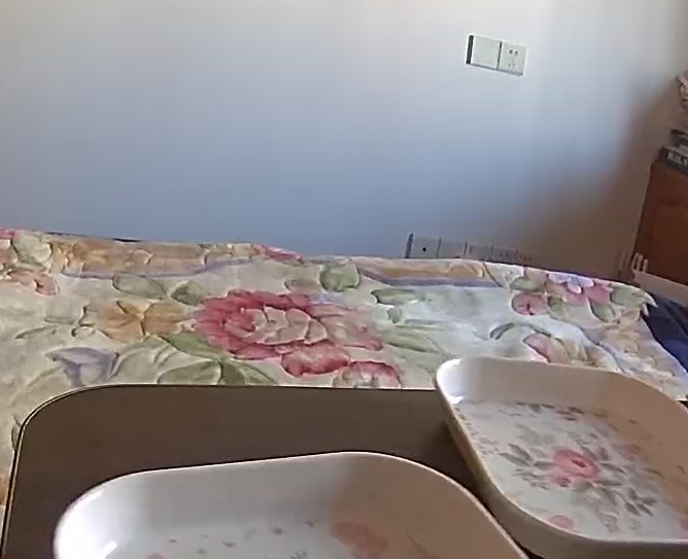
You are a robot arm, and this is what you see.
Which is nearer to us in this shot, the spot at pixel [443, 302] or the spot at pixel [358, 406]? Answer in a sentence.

The nearer one is the spot at pixel [358, 406].

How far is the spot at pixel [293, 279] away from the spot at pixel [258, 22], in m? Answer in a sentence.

That's roughly 0.91 metres.

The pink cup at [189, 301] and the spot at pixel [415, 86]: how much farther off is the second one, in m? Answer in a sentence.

This photo doesn't show any pink cup.

